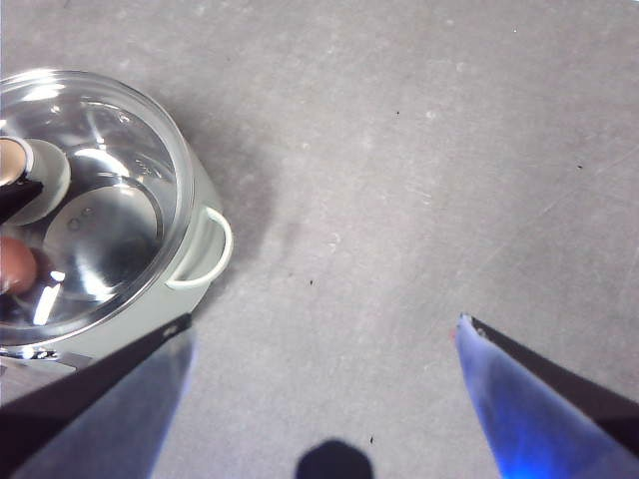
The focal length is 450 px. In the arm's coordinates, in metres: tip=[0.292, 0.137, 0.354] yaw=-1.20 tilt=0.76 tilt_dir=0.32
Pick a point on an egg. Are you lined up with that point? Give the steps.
Egg: pixel (15, 265)
Spot straight below the gripper: (306, 394)
Error right in the picture ≈ -0.259 m
Error up in the picture ≈ 0.099 m
Picture right, in the arm's axes = (cos(yaw), sin(yaw)) = (cos(-1.20), sin(-1.20)) = (0.362, -0.932)
Picture up, in the arm's axes = (-sin(yaw), cos(yaw)) = (0.932, 0.362)
Move = error right * picture right + error up * picture up = -0.259 * (0.362, -0.932) + 0.099 * (0.932, 0.362) = (-0.001, 0.277) m
New position = tip + move = (0.292, 0.137) + (-0.001, 0.277) = (0.291, 0.414) m
Length of the move = sqrt((-0.001)^2 + 0.277^2) = 0.277 m
Lined up (within 0.02 m)? 0.277 >= 0.02, so no
